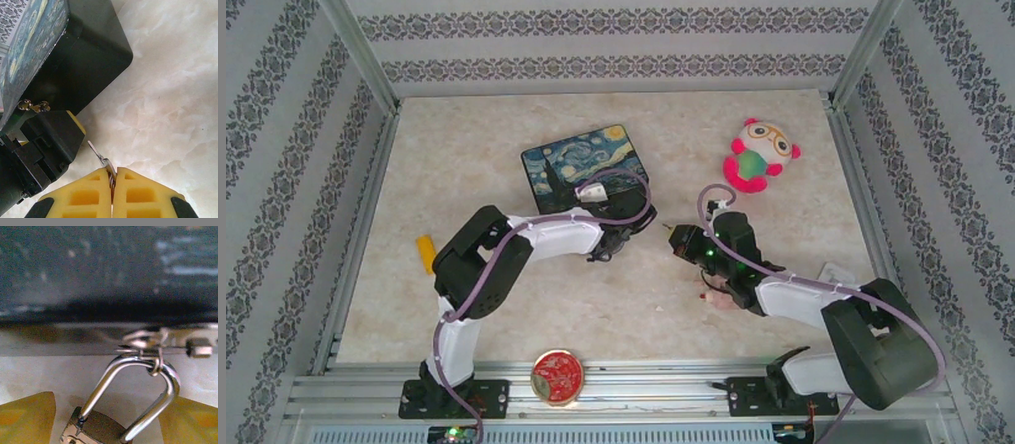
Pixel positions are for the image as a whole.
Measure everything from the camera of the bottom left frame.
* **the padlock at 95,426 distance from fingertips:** 0.5 in
